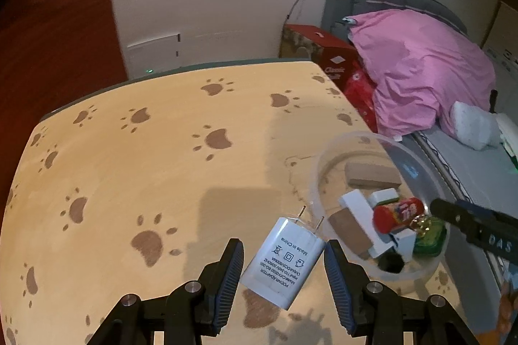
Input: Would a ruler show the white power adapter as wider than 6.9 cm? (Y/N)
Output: N
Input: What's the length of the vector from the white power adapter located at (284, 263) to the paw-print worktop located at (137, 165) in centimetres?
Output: 27.6 cm
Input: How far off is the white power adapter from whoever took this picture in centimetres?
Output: 10.7 cm
